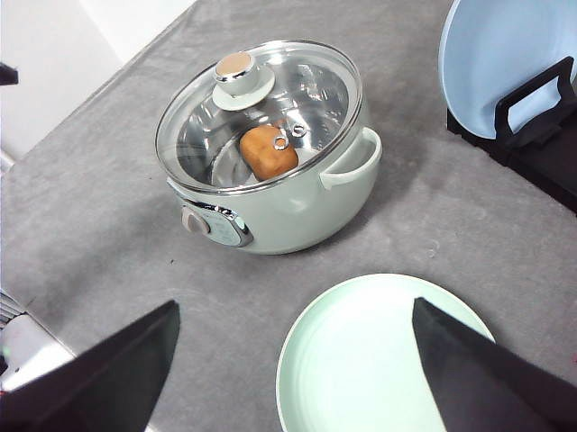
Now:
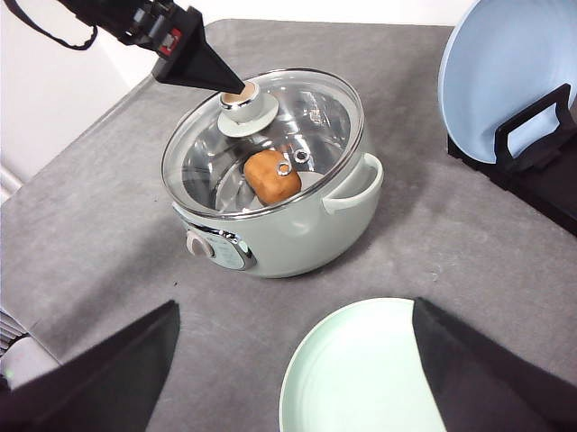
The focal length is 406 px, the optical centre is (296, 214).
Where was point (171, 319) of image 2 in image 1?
on the gripper
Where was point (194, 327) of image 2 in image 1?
[191, 303]
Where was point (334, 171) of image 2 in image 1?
[331, 145]
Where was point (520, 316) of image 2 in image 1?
[517, 291]
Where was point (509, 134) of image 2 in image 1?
[510, 109]
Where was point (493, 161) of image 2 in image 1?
[493, 136]
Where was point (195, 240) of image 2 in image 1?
[190, 217]
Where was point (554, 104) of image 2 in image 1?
[556, 78]
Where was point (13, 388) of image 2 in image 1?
[10, 365]
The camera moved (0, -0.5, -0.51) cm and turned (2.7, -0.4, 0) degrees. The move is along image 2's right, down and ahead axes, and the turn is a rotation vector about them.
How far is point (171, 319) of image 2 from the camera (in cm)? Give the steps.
Match in image 1: it moves with the camera, so can't triangulate
Depth by eye ≈ 11.6 cm
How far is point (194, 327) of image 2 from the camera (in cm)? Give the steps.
Match in image 1: (191, 303)
Lens distortion: small
With the camera's turn undone = (191, 303) rotated by (-2.7, 0.4, 0) degrees = (193, 323)
Parallax in y = 323 - 327 = -4 px, too small to triangulate
Depth by eye ≈ 49.3 cm
